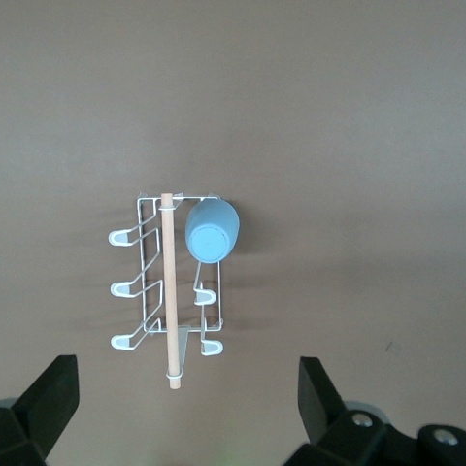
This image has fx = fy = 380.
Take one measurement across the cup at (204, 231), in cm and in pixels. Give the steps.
Actual size ~ 7.3 cm
Edges: (185, 231), (239, 231)
Apparent size = 239 - 185 = 54 px
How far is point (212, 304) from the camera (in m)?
0.65
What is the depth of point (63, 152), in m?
0.61
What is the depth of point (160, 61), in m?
0.58
